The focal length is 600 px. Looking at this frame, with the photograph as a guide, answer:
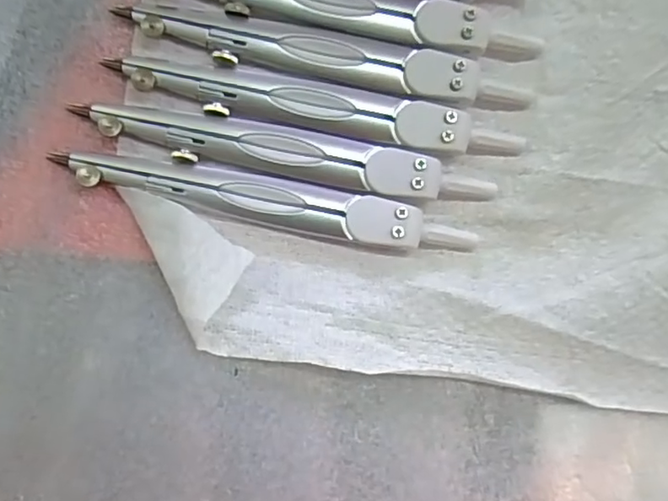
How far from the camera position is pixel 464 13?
18.8 cm

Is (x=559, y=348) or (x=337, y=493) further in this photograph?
(x=559, y=348)

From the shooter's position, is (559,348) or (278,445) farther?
(559,348)

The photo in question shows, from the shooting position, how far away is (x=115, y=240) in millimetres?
182

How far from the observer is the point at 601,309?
193 millimetres

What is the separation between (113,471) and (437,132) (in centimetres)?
13.0

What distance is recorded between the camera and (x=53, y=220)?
0.586 feet

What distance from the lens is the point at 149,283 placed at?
0.581ft

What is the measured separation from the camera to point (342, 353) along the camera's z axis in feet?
0.559

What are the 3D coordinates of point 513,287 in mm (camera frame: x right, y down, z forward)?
(57, 12, 192)

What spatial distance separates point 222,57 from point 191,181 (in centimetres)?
4.0

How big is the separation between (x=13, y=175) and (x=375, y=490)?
0.139m

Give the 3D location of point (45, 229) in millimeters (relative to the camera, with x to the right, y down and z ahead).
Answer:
(-85, -6, 177)

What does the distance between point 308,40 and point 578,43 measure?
3.43 inches

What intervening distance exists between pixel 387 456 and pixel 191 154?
106 millimetres

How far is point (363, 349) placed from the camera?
174 millimetres

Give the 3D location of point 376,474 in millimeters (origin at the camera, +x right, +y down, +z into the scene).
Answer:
(12, 61, 165)

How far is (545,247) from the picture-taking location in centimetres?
19.7

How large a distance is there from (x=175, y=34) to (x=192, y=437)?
11.8 cm

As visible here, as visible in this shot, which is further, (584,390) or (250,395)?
(584,390)

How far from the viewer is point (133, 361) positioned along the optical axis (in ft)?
0.523
